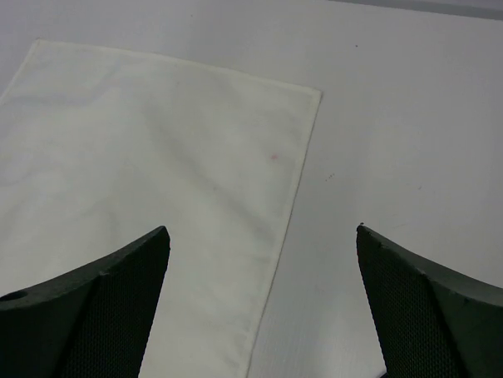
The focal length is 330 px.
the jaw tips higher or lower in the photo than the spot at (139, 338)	higher
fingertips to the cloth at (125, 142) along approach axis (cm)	24
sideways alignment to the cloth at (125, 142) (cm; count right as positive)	-19
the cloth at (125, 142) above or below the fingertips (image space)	above
